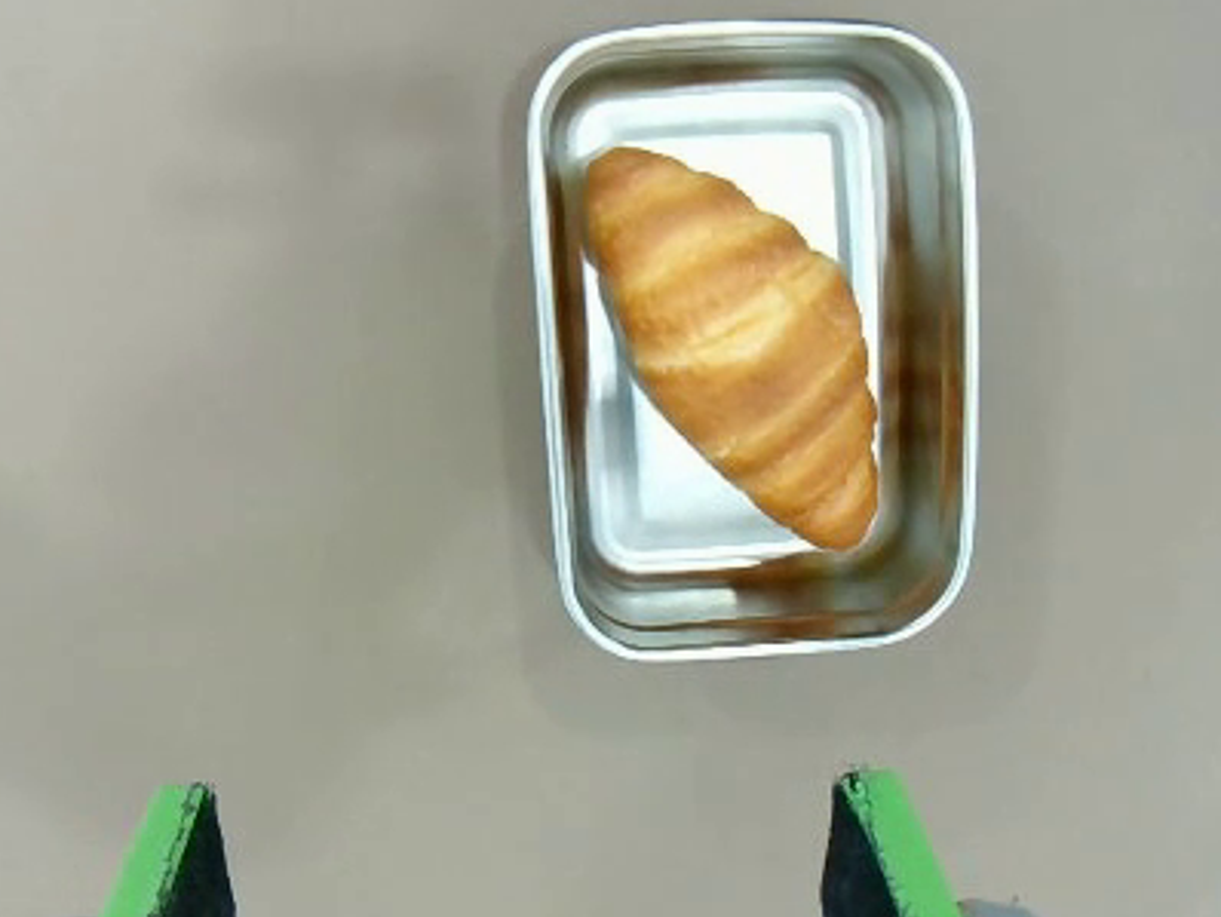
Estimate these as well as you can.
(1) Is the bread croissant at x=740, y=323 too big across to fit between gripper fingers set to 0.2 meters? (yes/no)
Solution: no
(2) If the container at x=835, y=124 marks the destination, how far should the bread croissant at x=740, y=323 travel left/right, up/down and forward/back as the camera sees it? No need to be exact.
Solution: 0.04 meters right; 0.07 meters up; 0.03 meters forward
